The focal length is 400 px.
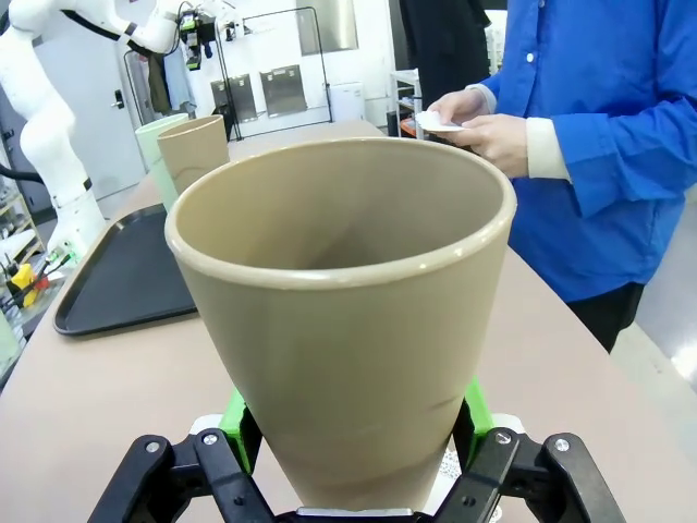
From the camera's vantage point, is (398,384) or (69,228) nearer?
(398,384)

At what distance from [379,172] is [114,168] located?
4584 millimetres

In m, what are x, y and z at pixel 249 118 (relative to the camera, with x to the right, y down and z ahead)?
(-1.090, -1.609, 3.850)

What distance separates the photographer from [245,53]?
347.9 centimetres

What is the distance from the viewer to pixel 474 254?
6.3cm

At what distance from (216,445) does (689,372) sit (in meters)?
1.774

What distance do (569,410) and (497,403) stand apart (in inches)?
2.10

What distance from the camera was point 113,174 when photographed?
12.234 feet

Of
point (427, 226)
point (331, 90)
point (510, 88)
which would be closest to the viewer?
point (427, 226)

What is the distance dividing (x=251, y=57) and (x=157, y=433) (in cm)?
407.2

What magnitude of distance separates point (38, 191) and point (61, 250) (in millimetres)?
4260

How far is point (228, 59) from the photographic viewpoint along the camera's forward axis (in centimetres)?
346.1

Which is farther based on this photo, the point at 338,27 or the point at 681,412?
the point at 338,27

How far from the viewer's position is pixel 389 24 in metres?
3.649

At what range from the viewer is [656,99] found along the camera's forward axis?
1.152 feet

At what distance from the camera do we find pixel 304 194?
0.121 meters

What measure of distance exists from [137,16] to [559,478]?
4.565 metres

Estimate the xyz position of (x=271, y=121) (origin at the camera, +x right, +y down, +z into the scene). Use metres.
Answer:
(-0.869, -1.588, 3.929)

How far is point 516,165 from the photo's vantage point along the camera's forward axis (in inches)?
17.20

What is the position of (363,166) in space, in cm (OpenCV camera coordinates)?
(0.3, -3.2, 11.8)

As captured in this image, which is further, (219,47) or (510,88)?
(219,47)

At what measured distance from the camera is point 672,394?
3.554 ft

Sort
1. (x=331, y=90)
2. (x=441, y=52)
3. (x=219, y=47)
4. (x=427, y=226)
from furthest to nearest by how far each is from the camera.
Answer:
(x=331, y=90) > (x=219, y=47) > (x=441, y=52) > (x=427, y=226)
